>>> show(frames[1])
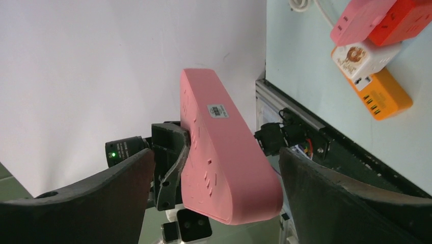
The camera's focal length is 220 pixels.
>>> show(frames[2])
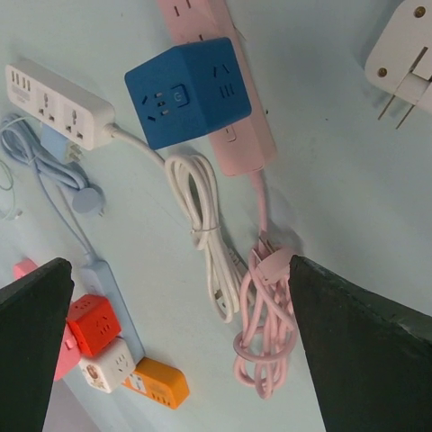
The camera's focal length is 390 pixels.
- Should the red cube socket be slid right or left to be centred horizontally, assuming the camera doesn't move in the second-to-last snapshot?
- left
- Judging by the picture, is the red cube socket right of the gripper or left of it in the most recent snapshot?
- left
